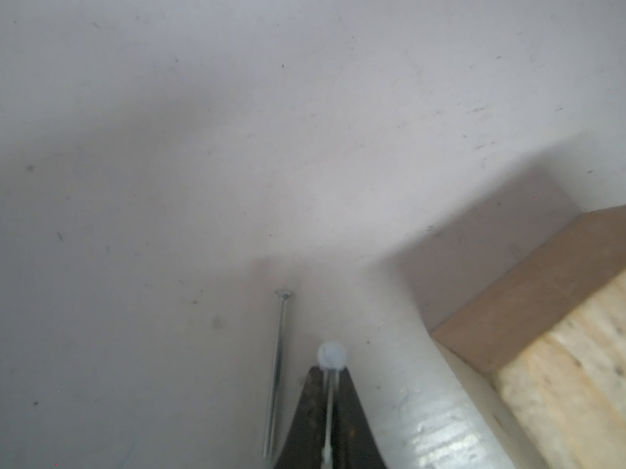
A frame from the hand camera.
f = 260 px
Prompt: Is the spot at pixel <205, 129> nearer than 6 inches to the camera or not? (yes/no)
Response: Yes

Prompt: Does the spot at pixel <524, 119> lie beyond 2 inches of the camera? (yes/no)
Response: Yes

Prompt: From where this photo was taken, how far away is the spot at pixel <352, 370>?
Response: 3.9 inches

